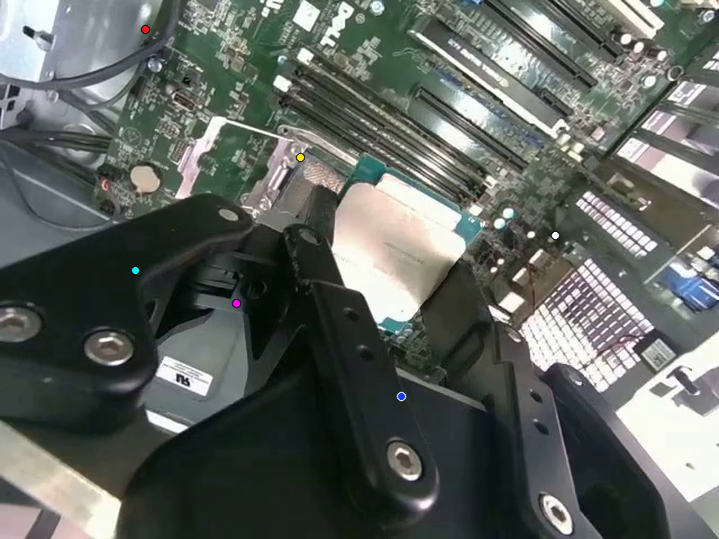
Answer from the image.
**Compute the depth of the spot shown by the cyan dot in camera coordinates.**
Around 3.0 inches

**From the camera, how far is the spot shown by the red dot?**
Around 11.0 inches

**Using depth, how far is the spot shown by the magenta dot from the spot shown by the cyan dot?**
Around 1.3 inches

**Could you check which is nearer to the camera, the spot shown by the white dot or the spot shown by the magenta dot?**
The spot shown by the magenta dot

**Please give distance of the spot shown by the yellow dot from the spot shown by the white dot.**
Around 7.6 inches

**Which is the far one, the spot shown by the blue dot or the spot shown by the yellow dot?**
The spot shown by the yellow dot

